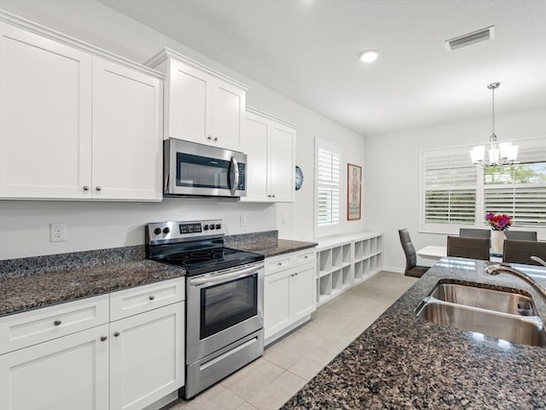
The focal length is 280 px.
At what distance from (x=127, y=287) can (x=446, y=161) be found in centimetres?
518

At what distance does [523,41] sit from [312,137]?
2.49m

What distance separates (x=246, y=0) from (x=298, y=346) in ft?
9.59

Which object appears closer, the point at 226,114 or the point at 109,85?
the point at 109,85

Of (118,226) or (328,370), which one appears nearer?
(328,370)

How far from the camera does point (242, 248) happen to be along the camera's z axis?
285 centimetres

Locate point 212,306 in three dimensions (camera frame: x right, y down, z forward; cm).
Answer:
(-43, 73, 204)

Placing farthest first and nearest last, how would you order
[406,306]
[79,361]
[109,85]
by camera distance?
[109,85] → [79,361] → [406,306]

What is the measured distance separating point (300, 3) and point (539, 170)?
4.36m

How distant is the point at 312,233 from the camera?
4191 mm

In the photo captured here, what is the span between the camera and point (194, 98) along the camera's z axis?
2.22 meters

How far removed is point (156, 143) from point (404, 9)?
2067 mm

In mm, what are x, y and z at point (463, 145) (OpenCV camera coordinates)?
(3231, -1004, 4672)

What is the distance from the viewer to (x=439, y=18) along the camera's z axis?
2139mm

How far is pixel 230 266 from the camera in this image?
2.12m

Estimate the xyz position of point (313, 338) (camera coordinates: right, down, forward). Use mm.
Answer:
(412, 1357, 2854)

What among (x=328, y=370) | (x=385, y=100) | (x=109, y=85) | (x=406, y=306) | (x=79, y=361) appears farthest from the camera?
(x=385, y=100)

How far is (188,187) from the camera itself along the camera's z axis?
2.19 metres

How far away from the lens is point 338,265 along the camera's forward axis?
423 cm

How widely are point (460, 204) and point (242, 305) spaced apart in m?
4.28

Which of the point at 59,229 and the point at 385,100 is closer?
the point at 59,229

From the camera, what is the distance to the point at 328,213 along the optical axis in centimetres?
461

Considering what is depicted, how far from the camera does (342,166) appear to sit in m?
5.01
